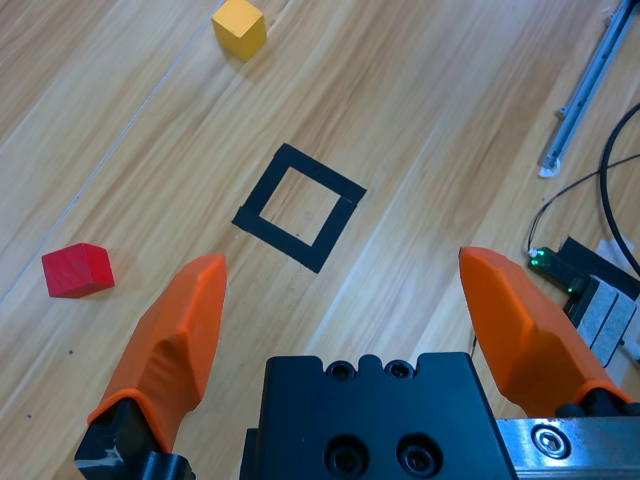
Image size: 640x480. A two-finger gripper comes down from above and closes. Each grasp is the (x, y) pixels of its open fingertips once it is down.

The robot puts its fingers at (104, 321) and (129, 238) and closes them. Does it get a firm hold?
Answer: No

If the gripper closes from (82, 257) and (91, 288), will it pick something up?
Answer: No

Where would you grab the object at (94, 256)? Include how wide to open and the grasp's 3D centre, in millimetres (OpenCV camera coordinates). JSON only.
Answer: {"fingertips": [[78, 239], [95, 307]], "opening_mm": 70, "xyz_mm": [-227, 29, 382]}

